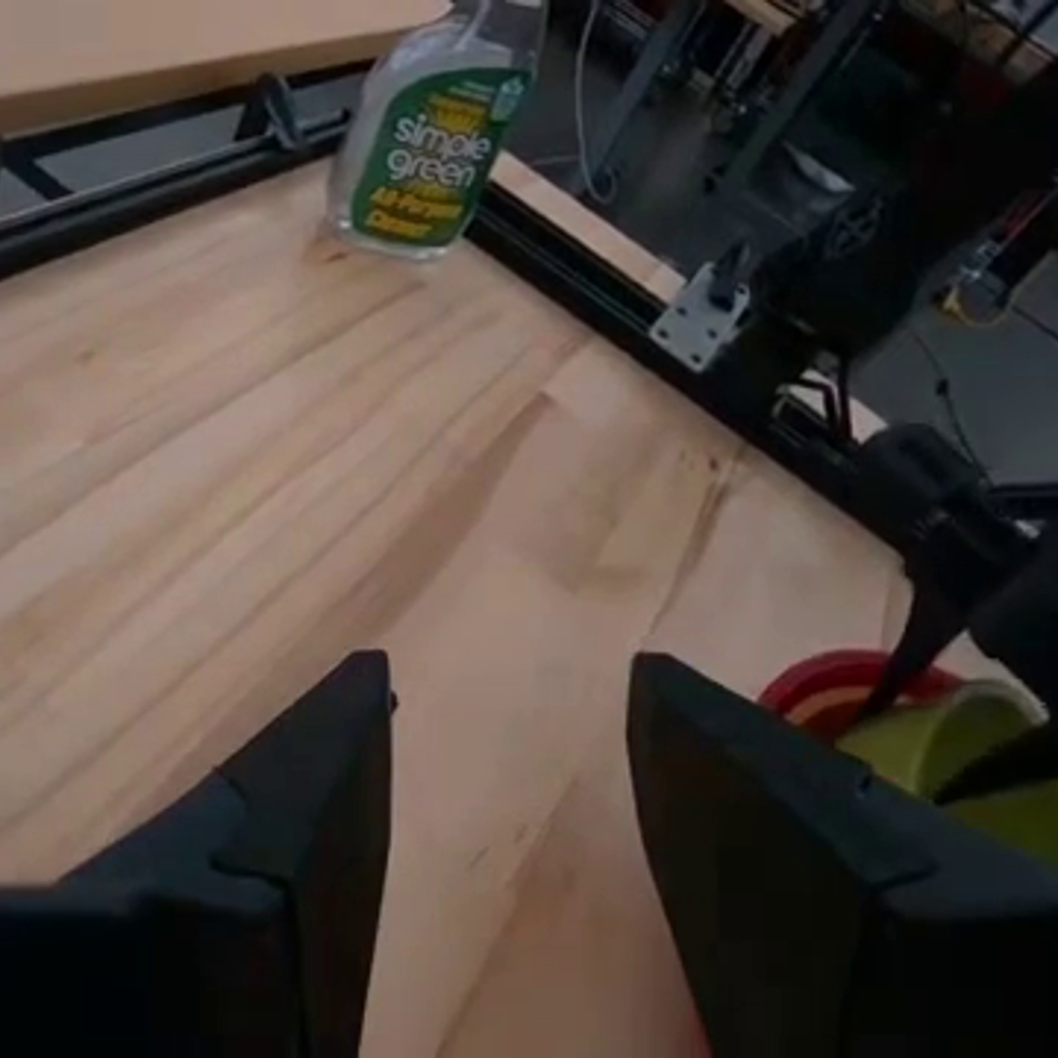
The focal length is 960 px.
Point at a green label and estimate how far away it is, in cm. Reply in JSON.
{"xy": [451, 113], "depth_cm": 61.8}
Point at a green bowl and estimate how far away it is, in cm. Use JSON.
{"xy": [936, 736], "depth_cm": 36.0}
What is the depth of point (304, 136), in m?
0.71
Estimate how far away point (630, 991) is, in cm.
39.0
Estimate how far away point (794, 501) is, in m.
0.71
